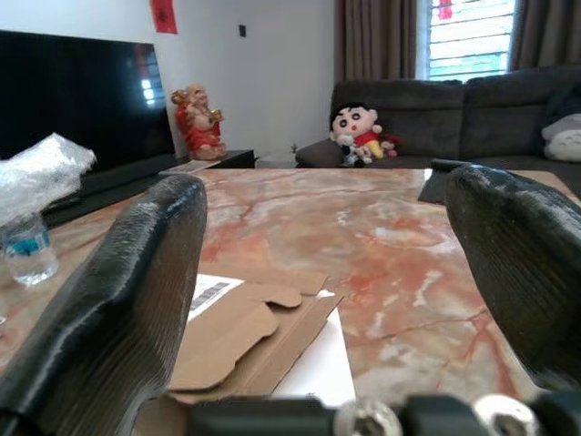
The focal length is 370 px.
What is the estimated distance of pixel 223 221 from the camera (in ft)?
2.06

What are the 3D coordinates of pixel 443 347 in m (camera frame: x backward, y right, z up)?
(-0.282, 0.116, -0.099)

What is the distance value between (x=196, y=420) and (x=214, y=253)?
468 millimetres

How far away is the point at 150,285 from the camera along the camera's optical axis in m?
0.06

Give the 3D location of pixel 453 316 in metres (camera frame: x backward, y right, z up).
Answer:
(-0.317, 0.139, -0.084)

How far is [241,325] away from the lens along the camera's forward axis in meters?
0.27

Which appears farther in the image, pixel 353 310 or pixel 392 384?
pixel 353 310

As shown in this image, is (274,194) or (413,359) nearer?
(413,359)

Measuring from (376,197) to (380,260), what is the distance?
25.1cm

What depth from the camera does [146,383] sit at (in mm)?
66

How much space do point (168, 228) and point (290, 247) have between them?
1.417 ft

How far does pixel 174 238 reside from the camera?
0.231 feet

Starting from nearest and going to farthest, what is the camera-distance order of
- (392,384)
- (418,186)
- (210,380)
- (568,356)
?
(568,356) → (210,380) → (392,384) → (418,186)

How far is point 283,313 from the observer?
0.938 feet

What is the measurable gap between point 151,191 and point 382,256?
15.35 inches

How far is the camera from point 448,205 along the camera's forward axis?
0.10m

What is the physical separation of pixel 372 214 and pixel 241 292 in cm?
31.1

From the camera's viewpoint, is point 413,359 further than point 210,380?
Yes

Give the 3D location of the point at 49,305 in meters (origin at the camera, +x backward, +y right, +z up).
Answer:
(-0.057, -0.038, -0.014)

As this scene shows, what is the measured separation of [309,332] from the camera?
25.6 cm

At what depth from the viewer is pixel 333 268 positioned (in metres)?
0.43

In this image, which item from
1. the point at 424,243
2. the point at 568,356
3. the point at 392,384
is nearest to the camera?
the point at 568,356

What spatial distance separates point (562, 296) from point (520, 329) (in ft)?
0.05
